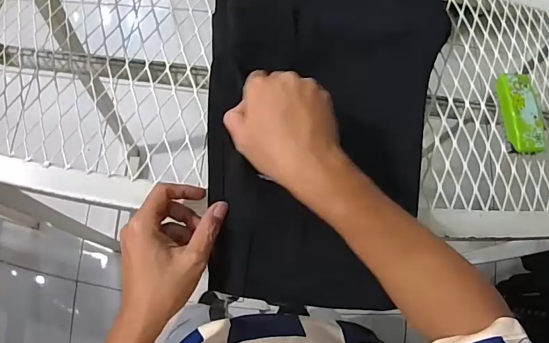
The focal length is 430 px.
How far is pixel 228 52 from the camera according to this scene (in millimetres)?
452

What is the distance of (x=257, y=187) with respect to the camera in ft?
1.357

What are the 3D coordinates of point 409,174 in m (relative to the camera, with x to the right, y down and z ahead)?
(0.144, 0.006, 0.444)

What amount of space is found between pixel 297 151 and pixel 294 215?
95 mm

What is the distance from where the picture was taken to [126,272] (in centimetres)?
36.9

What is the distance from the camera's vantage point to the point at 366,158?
0.444 m

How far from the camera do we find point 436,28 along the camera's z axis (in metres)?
0.514

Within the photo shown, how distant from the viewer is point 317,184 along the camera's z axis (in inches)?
13.30

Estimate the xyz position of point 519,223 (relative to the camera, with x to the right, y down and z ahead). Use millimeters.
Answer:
(299, 75, 463)

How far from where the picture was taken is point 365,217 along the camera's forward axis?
335 millimetres

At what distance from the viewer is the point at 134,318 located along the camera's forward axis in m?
0.350

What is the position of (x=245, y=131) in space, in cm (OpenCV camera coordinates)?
(-2.5, -3.5, 37.5)

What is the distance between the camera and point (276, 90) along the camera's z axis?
35.6 centimetres
